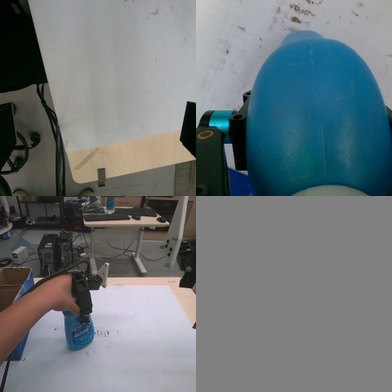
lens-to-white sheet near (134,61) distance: 38.4 cm
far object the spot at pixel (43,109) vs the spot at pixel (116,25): the spot at pixel (43,109)
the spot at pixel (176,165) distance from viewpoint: 132.8 cm
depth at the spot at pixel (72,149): 42.3 cm
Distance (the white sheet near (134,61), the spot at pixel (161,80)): 7.6 cm
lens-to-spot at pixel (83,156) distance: 45.3 cm
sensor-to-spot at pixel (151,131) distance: 44.3 cm
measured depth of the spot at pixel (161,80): 40.7 cm
